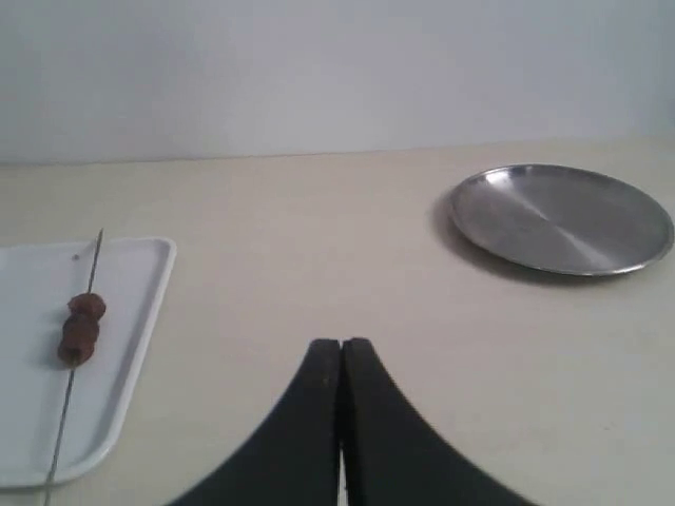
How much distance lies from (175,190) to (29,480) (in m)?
0.37

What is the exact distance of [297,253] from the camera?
49.9cm

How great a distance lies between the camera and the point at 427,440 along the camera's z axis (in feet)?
0.25

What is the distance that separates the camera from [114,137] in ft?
2.22

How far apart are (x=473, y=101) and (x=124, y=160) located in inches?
17.97

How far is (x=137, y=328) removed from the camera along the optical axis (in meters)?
0.41

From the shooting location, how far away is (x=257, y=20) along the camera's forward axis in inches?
23.10

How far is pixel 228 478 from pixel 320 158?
2.040 ft

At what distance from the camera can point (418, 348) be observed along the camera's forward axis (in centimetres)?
38.9

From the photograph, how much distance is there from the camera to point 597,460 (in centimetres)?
30.9

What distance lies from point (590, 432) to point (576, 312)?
0.11m

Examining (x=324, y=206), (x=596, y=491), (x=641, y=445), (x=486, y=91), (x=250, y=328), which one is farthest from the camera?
(x=486, y=91)

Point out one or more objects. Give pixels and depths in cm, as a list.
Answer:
- dish [558,218]: 52.0 cm

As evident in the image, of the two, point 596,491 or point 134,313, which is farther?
point 134,313

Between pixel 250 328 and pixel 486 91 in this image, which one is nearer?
pixel 250 328

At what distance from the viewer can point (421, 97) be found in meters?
0.64

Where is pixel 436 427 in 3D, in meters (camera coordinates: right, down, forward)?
(0.064, 0.123, 0.331)

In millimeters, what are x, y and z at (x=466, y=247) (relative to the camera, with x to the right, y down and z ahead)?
(125, 13, 495)
